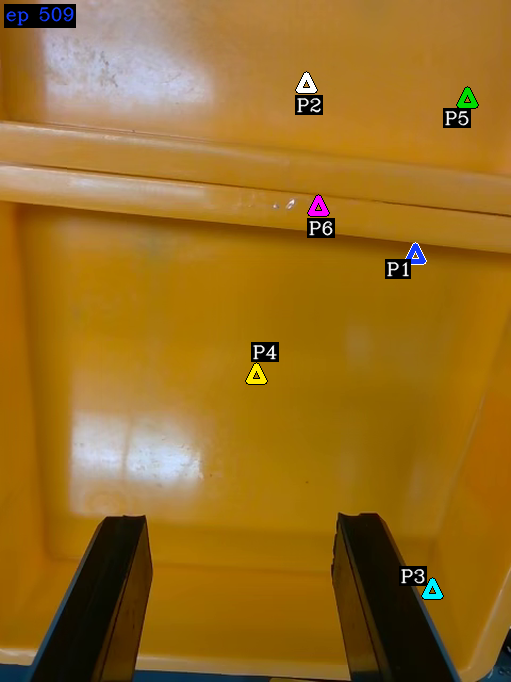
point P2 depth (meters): 0.217
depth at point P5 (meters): 0.220
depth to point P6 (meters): 0.175
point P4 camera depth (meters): 0.272
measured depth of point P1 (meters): 0.247
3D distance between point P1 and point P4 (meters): 0.122
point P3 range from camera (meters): 0.322
